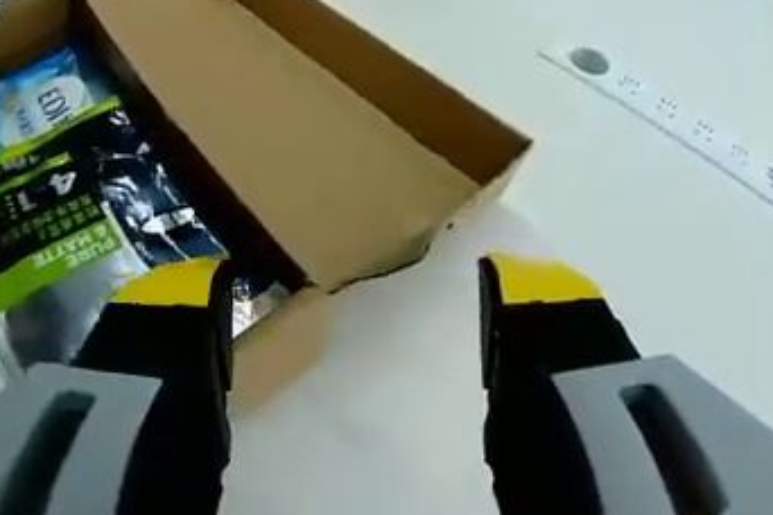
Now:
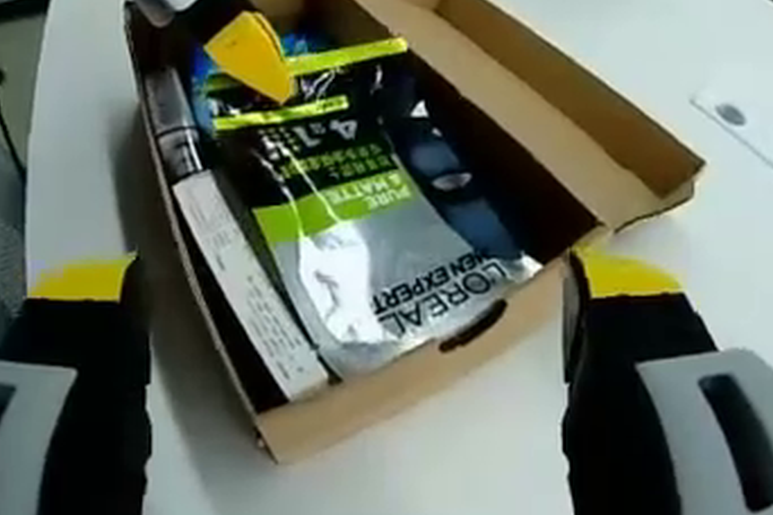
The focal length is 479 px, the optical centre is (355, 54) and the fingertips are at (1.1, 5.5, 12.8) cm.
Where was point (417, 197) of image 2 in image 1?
[121, 247]
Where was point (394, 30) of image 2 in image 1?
[128, 48]
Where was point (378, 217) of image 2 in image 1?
[78, 275]
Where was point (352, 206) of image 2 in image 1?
[54, 267]
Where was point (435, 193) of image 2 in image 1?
[144, 238]
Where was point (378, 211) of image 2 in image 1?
[79, 268]
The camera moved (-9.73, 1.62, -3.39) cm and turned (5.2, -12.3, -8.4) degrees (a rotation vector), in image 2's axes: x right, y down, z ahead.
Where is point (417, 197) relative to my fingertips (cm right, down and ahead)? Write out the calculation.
Same point in image 1: (121, 247)
Lens distortion: too large to triangulate
Estimated depth ≈ 21.7 cm
Right of the camera ≈ 2.9 cm
Down from the camera ≈ 6.7 cm
Offset = (right, down, depth) - fingertips = (2.9, 6.7, 21.7) - (1.1, 5.5, 12.8) = (1.8, 1.2, 8.9) cm
Would closing now pinch that exact spot? no
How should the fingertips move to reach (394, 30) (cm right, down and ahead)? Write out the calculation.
Same point in image 1: (128, 48)
Lens distortion: too large to triangulate
Estimated depth ≈ 30.0 cm
Right of the camera = (x - centre x) × depth / focal length = (394 - 355) × 30.0 / 479 = 2.4 cm
Down from the camera = (y - centre y) × depth / focal length = (30 - 54) × 30.0 / 479 = -1.5 cm
Offset = (right, down, depth) - fingertips = (2.4, -1.5, 30.0) - (1.1, 5.5, 12.8) = (1.3, -7.0, 17.2) cm
Would closing now pinch that exact spot? no
